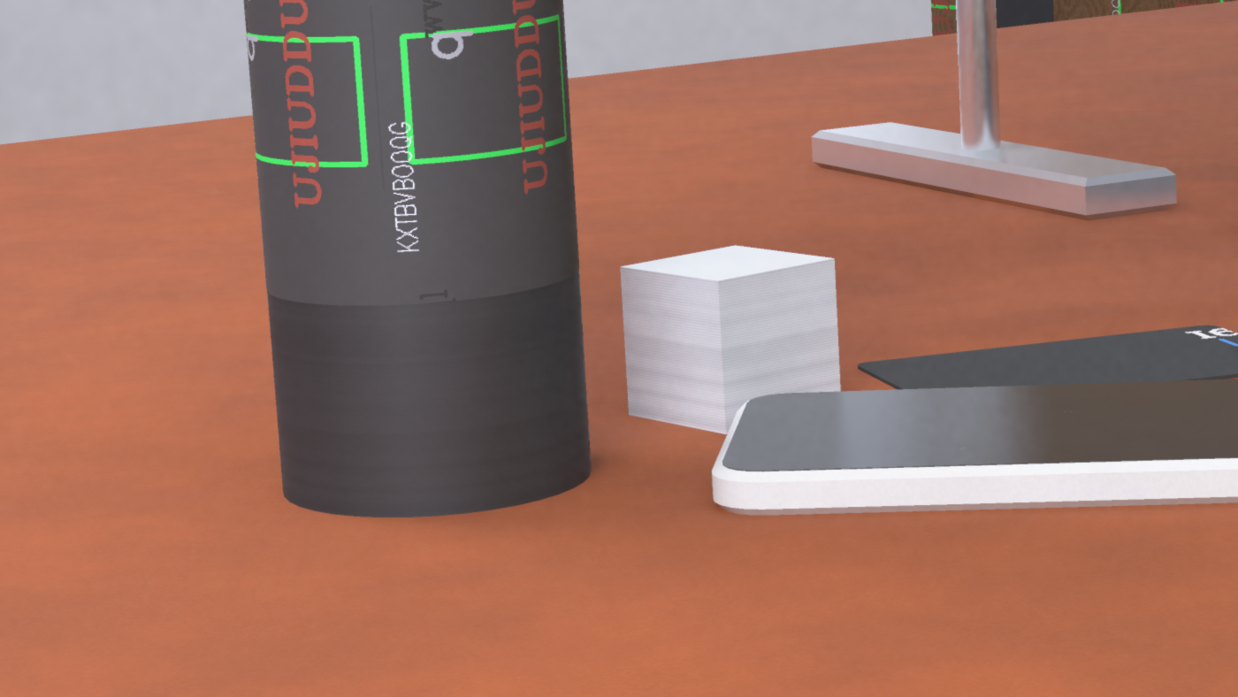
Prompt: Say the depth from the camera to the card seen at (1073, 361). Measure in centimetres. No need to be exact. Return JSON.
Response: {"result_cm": 71}

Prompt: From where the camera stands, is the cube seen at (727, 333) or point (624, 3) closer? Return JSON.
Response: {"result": "cube seen at (727, 333)"}

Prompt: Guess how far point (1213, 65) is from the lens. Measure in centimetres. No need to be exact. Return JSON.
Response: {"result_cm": 128}

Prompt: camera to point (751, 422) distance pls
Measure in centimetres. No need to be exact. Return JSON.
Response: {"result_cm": 63}

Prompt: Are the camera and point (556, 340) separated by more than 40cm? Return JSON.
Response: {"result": true}

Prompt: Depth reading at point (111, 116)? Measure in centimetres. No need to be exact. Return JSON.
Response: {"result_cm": 342}

